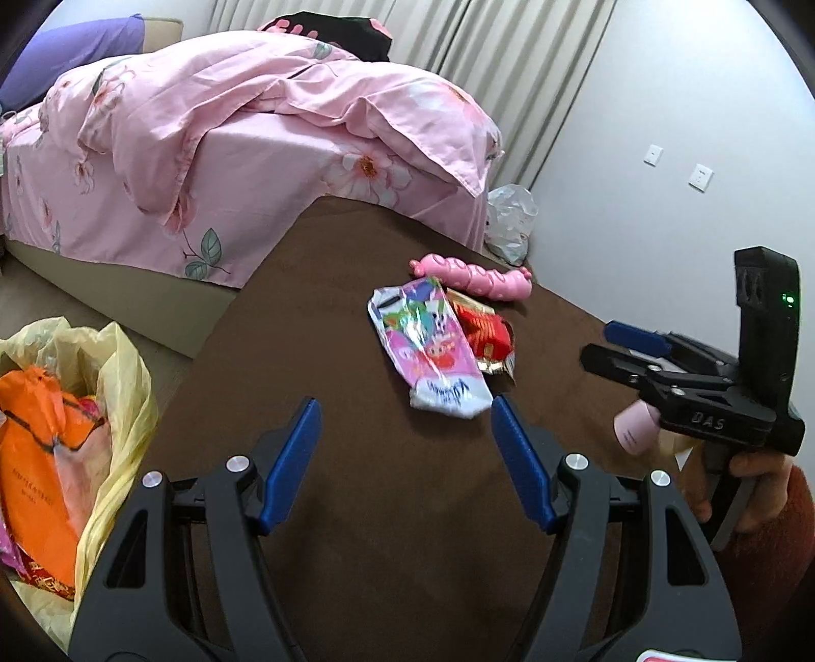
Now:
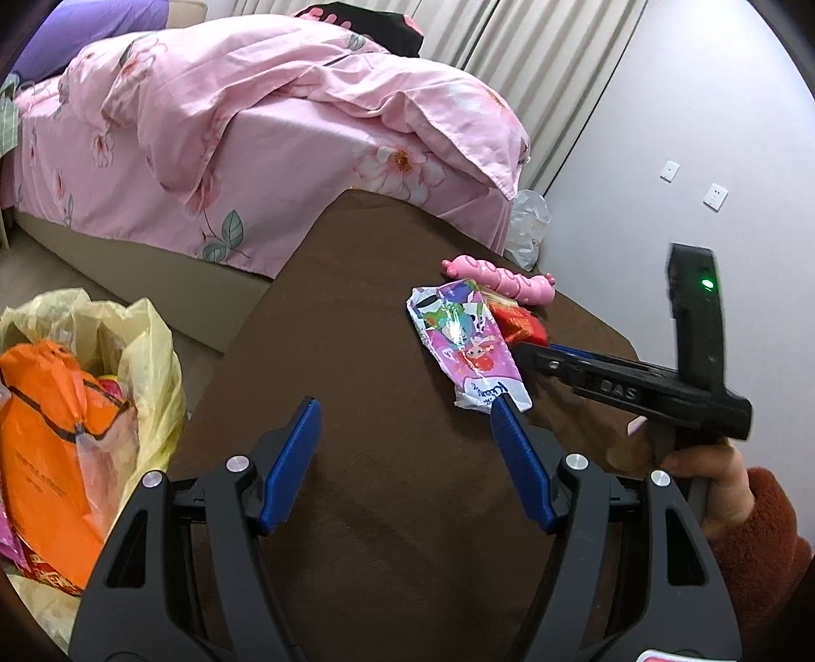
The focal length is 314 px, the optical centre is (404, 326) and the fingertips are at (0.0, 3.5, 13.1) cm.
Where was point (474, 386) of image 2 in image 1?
[431, 385]
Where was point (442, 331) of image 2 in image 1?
[403, 331]
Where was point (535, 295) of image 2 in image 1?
[511, 290]
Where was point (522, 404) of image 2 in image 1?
[484, 402]
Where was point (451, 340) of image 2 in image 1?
[411, 339]
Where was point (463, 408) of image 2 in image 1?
[417, 408]
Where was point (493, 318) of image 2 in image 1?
[454, 315]
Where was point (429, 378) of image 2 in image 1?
[388, 378]
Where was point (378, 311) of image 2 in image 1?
[342, 314]
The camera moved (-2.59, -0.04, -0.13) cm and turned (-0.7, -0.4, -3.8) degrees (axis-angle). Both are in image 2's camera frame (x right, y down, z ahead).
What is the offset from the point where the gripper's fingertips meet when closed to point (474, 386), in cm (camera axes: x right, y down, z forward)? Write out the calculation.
Same point in image 1: (431, 385)
Lens distortion: small
With the camera's turn undone = (431, 385) rotated by (0.7, 0.4, 3.8) degrees = (429, 383)
Disparity in x = 429 − 474 = -45 px
Pixels from centre = 429 − 404 = 25 px
Depth = (focal length × move right − pixels from centre × move ahead) / disparity = (314 × (-2.59) − 25 × (-0.13)) / (-45) = (-813.26 − (-3.25)) / (-45) = -810.01 / (-45) = 18.0 cm
Right of the camera ≈ 4.1 cm
Down from the camera ≈ 3.6 cm
Offset = (right, down, depth) − fingertips = (4.1, 3.6, 18.0) − (0.0, 3.5, 13.1) = (4.1, 0.1, 4.9) cm
Between the fingers? no
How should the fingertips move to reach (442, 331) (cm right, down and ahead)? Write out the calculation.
Same point in image 1: (403, 331)
Lens distortion: small
With the camera's turn undone = (403, 331) rotated by (0.7, 0.4, 3.8) degrees = (405, 327)
Disparity in x = 405 − 442 = -37 px
Pixels from centre = 405 − 404 = 1 px
Depth = (focal length × move right − pixels from centre × move ahead) / disparity = (314 × (-2.59) − 1 × (-0.13)) / (-37) = (-813.26 − (-0.13)) / (-37) = -813.13 / (-37) = 22.0 cm
Right of the camera = (x − centre x) × depth / focal length = (442 − 404) × 22.0 / 314 = 2.7 cm
Down from the camera = (y − centre y) × depth / focal length = (331 − 326) × 22.0 / 314 = 0.4 cm
Offset = (right, down, depth) − fingertips = (2.7, 0.4, 22.0) − (0.0, 3.5, 13.1) = (2.7, -3.1, 8.9) cm
Between the fingers? no
